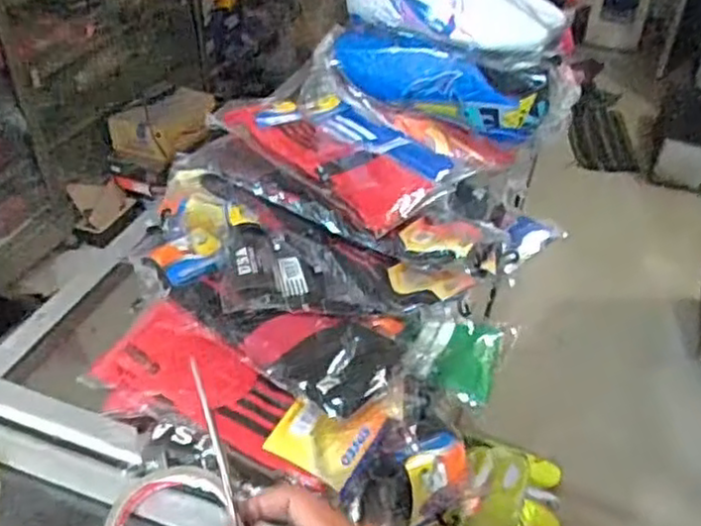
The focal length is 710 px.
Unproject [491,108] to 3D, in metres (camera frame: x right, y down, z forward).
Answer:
(0.167, -0.184, 0.841)

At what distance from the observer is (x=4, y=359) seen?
24.14 inches

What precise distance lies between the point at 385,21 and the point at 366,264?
37.1 centimetres

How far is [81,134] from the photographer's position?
232.9 centimetres

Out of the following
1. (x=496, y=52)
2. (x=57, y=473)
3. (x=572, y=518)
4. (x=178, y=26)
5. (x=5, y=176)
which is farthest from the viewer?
(x=178, y=26)

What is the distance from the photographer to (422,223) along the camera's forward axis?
0.652m

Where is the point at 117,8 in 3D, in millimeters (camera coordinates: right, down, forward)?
(-775, -848, 2371)

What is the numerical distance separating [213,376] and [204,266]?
0.365ft

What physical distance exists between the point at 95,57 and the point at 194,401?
2.090m

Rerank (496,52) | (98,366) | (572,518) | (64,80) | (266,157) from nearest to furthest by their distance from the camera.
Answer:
1. (98,366)
2. (266,157)
3. (496,52)
4. (572,518)
5. (64,80)

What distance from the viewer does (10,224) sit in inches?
82.02

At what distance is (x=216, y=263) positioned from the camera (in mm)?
625

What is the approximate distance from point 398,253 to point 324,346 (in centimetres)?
11.5

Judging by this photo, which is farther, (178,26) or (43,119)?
(178,26)

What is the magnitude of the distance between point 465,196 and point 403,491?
12.96 inches

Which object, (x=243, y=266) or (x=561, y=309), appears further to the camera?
(x=561, y=309)

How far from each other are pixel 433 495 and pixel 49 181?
196.1 cm

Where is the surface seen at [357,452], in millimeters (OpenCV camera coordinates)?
(5, 137, 511)

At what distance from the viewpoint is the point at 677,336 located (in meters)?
2.103

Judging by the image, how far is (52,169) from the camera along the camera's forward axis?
2188mm

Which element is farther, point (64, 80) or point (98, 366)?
point (64, 80)

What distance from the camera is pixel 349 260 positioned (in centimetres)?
61.5

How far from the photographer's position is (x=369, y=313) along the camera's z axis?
59.7 centimetres
